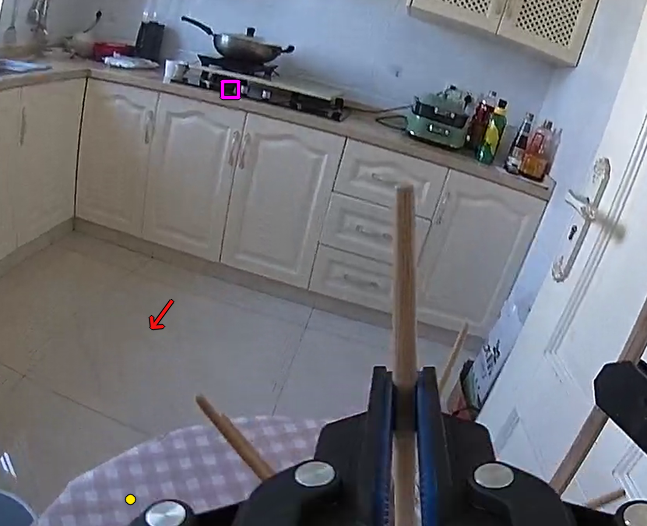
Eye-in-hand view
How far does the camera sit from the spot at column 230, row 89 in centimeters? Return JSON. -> {"answer_cm": 189.8}
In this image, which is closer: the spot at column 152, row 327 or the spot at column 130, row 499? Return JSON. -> {"answer": "spot at column 130, row 499"}
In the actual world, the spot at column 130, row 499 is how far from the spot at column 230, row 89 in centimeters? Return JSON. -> {"answer_cm": 180.8}
